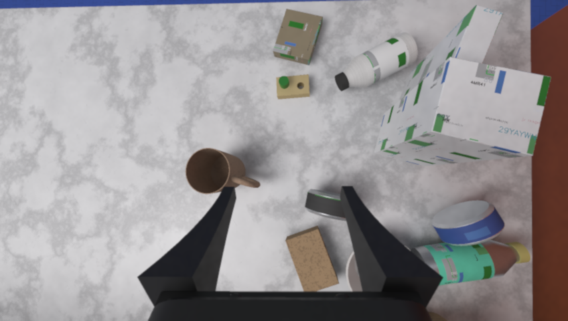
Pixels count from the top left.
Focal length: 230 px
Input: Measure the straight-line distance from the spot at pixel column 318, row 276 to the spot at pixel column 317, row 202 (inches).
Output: 5.4 inches.
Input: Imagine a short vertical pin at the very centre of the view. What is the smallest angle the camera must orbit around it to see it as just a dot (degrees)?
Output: 8 deg.
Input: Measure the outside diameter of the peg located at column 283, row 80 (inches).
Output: 0.7 inches.
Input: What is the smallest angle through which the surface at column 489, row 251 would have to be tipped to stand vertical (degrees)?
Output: 53 deg.
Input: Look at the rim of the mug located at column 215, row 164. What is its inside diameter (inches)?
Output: 2.7 inches.
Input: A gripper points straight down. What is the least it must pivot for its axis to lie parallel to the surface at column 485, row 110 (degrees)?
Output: 90 deg.
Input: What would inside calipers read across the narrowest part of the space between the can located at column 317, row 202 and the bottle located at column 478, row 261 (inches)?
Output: 4.2 inches.
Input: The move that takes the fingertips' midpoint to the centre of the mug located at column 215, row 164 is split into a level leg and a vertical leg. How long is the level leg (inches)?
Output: 5.7 inches.
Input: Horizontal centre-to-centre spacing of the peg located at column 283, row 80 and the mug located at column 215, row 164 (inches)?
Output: 7.8 inches.
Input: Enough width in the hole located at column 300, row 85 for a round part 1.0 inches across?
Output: No.
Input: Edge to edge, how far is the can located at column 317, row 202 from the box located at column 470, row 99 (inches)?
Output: 3.5 inches.
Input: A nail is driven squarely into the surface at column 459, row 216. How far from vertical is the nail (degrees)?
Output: 90 deg.
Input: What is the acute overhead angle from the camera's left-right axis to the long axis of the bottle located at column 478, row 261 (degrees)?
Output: 11 deg.
